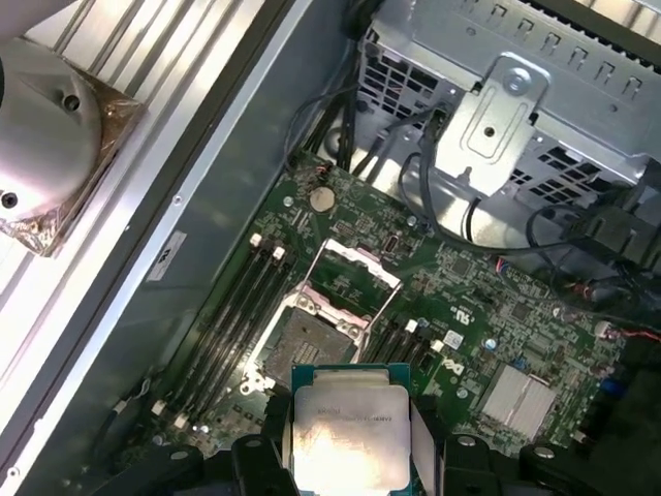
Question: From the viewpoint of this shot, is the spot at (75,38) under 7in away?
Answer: nope

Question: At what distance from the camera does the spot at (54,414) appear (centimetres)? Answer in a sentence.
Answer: The range from the camera to the spot at (54,414) is 17.8cm.

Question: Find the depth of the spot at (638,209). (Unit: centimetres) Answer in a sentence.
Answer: Along the camera's viewing axis, the spot at (638,209) is 25.1cm out.

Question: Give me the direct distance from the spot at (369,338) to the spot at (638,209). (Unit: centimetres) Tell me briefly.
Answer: Straight-line distance, the spot at (369,338) to the spot at (638,209): 19.9cm.

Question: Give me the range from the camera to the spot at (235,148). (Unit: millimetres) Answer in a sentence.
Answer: In this image, the depth of the spot at (235,148) is roughly 208mm.

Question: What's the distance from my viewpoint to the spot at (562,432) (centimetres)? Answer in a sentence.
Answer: The z-distance from the camera to the spot at (562,432) is 31.5cm.

